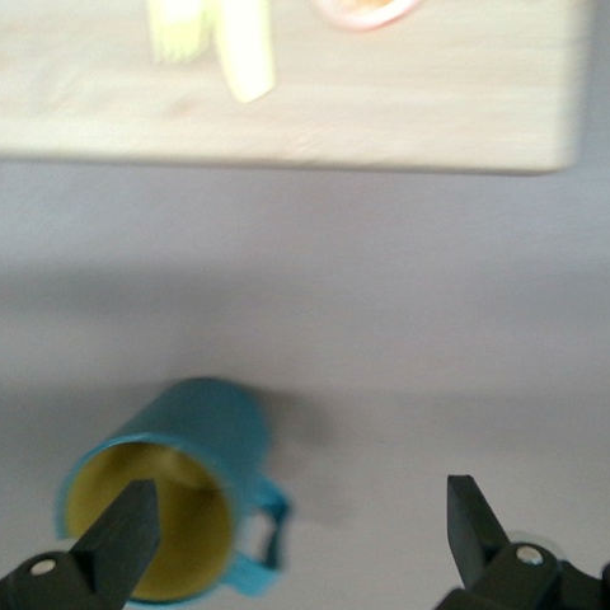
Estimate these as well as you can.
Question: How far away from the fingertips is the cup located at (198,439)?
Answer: About 0.076 meters.

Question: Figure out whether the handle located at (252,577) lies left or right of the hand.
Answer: Left.

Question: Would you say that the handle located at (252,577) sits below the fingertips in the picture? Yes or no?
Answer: Yes.

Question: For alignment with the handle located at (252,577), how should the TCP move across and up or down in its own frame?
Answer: Left by 0.030 meters; down by 0.081 meters.

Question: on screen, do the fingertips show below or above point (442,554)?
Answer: Above.

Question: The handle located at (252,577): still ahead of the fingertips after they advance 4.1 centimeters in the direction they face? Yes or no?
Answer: Yes.

